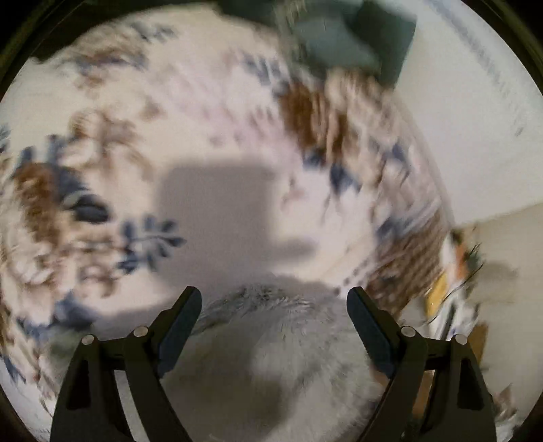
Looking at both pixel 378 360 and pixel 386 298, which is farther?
pixel 386 298

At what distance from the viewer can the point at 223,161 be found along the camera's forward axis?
0.218m

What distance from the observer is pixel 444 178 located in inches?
17.97

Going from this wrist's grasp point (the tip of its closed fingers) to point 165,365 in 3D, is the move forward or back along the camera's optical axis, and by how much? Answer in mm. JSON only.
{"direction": "back", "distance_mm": 68}

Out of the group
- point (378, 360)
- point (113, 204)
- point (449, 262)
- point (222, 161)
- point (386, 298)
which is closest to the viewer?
point (378, 360)

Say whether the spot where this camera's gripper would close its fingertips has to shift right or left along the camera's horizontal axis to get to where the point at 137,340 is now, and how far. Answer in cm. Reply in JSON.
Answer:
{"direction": "left", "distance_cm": 5.3}

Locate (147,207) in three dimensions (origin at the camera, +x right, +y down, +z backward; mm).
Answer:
(-125, -23, -181)

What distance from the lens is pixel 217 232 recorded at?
8.11 inches

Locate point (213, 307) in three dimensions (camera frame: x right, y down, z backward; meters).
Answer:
(-0.059, 0.077, -0.194)

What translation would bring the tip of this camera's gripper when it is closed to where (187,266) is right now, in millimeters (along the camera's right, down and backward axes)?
(-83, 0, -60)

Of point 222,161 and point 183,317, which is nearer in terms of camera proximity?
point 183,317

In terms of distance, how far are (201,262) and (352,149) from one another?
0.275m

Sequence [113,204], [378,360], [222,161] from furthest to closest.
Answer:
[222,161], [113,204], [378,360]

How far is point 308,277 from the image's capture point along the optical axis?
0.239 metres

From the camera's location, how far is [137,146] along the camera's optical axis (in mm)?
181

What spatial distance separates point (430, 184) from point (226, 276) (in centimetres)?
52.0

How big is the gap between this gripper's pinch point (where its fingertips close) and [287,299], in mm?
105

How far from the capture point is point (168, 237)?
186 millimetres

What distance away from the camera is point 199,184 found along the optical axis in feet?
0.671

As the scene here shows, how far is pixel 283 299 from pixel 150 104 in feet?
0.928

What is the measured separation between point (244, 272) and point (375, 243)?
0.203m

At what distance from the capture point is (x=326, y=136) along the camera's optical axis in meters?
0.282

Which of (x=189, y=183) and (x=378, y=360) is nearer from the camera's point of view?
(x=378, y=360)

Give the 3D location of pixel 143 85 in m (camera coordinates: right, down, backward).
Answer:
(-0.169, -0.189, -0.184)

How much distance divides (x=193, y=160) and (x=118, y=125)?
0.110m

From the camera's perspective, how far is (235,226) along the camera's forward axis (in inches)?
8.42

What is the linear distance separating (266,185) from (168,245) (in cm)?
12.4
